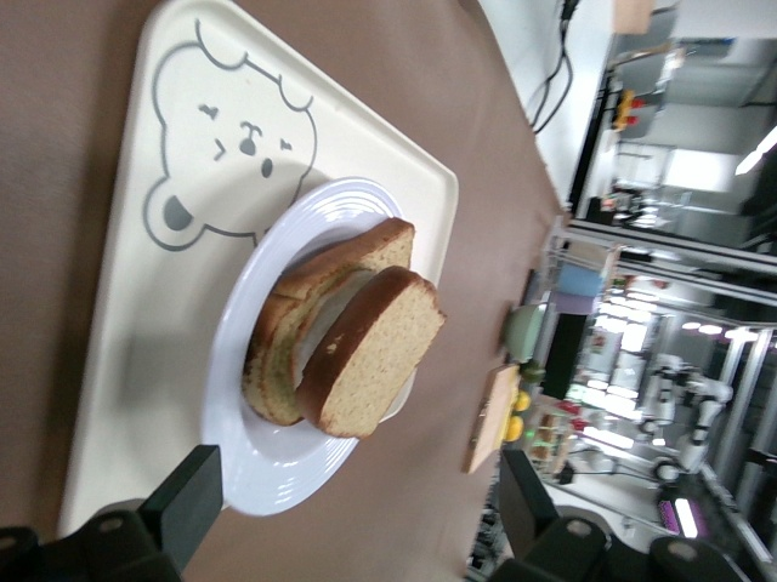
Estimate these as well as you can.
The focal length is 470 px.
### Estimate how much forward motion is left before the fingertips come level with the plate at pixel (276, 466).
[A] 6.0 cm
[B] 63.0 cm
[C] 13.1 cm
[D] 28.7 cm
C

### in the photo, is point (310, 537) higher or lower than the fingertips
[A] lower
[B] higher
A

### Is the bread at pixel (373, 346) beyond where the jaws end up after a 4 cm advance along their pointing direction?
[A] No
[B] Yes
B

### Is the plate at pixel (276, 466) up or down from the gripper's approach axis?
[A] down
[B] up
A

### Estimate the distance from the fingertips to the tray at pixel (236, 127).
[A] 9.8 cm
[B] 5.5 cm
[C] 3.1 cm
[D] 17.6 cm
D

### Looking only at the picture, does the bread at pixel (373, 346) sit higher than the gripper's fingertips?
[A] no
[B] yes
B

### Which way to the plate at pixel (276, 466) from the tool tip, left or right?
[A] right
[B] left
B

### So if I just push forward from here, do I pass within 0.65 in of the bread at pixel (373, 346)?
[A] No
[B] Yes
A

